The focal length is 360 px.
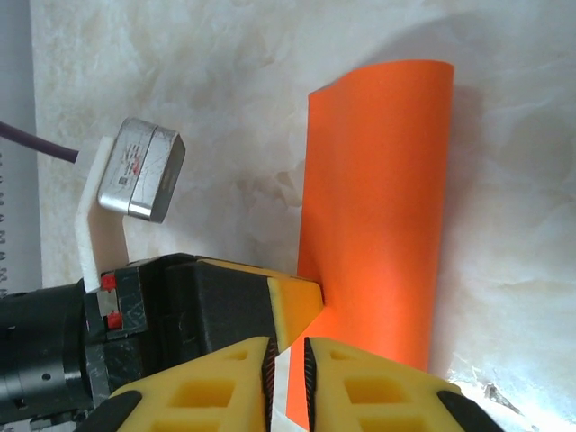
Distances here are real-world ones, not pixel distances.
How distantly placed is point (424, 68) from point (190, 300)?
132mm

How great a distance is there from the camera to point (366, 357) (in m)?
0.076

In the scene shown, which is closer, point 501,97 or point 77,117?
point 501,97

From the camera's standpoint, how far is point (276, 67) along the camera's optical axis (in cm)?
20.4

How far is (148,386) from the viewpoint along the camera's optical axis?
0.215 ft

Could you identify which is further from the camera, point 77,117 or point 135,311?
point 77,117

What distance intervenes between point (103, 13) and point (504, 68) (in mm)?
374

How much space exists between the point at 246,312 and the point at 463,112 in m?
0.124

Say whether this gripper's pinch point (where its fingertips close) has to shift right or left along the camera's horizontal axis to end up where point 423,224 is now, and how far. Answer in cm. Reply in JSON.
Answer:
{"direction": "right", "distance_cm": 5.2}

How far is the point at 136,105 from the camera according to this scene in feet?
1.034

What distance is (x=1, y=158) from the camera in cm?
52.7

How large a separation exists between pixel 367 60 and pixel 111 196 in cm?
13.1

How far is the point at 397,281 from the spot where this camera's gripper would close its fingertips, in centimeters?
6.5

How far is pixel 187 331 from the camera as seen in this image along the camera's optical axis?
0.155 m

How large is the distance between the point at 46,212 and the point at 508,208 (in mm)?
581

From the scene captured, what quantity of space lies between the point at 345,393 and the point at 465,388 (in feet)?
0.368

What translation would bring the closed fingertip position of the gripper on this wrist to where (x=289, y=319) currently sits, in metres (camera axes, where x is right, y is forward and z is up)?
(0.000, 0.071, -0.011)

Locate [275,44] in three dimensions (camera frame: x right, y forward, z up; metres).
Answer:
(-0.007, 0.203, 0.101)

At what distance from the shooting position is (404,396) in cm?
6.4

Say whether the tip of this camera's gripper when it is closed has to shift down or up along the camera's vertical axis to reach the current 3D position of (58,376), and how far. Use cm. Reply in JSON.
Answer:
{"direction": "down", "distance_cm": 2.8}

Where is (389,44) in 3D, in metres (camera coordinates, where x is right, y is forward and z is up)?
(0.046, 0.159, 0.079)

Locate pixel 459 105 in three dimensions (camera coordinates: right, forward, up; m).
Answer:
(0.069, 0.141, 0.046)

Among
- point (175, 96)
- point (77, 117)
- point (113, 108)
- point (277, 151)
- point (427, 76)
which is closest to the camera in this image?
point (427, 76)

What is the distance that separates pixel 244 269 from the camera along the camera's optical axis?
0.168m

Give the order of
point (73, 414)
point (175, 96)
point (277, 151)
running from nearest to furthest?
point (73, 414) < point (277, 151) < point (175, 96)

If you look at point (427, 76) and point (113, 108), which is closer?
point (427, 76)

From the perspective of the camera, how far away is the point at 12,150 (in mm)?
536
